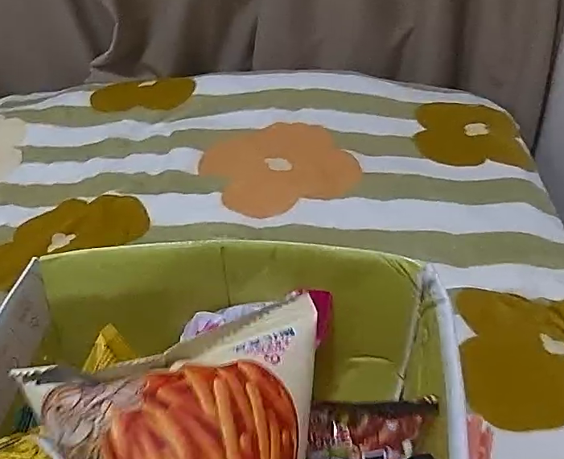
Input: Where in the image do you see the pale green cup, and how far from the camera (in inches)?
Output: No pale green cup visible.
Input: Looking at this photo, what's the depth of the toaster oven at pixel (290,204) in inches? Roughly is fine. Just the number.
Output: Not in the image.
Input: Locate a green-lined box with one point.
Output: (231,277)
Input: Which is further off, the surface at (434,118) or the surface at (148,346)?
Output: surface at (434,118)
Input: Do you see a striped floral blanket anywhere? Answer yes or no.
Output: Yes.
Input: Now find how far the surface at (228,442) is from the surface at (118,84). Answer in inches. Roughly is fine. Just the number.
Output: 48
